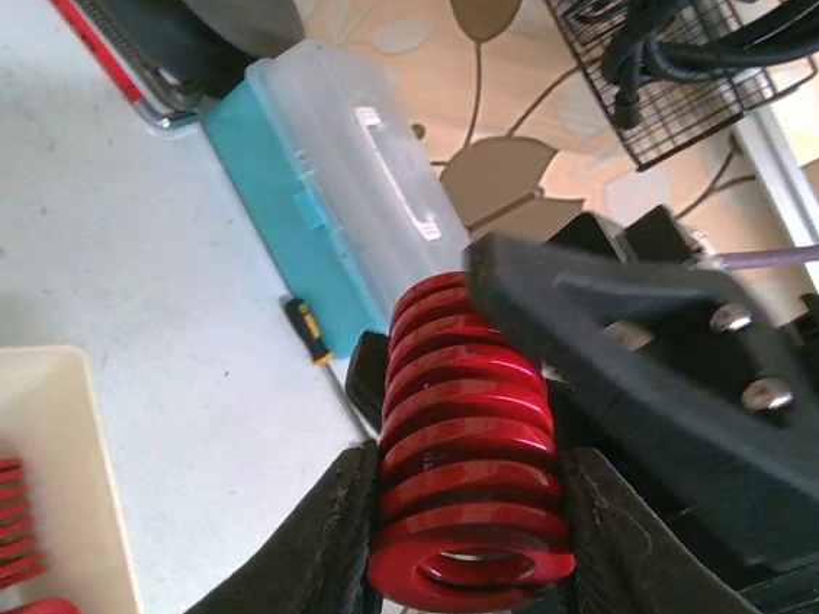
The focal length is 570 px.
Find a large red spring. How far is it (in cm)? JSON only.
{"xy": [472, 533], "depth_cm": 7.4}
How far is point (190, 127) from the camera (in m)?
0.477
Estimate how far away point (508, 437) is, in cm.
8.4
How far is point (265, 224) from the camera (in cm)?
49.3
